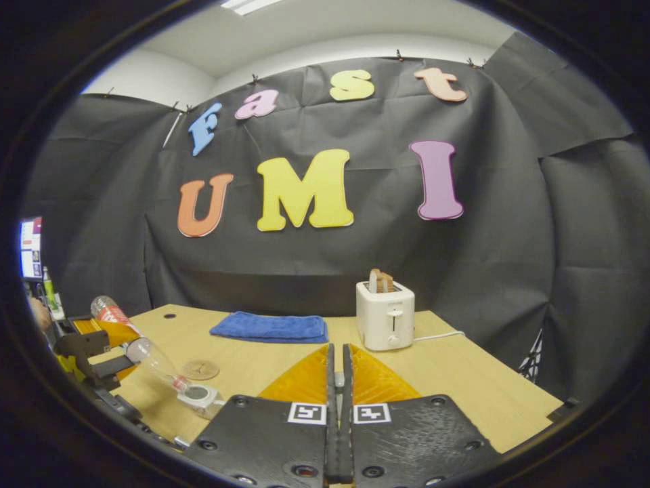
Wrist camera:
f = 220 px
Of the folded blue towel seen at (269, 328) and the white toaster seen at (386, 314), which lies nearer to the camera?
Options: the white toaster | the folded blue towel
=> the white toaster
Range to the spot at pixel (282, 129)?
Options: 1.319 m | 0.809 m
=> 0.809 m
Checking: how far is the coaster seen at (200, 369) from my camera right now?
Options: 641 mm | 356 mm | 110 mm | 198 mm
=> 356 mm
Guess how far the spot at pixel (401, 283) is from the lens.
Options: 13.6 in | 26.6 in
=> 26.6 in
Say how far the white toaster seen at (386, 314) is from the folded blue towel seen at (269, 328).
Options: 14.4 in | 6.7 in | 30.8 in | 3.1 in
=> 14.4 in
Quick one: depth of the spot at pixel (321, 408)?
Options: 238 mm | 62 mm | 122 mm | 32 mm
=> 62 mm
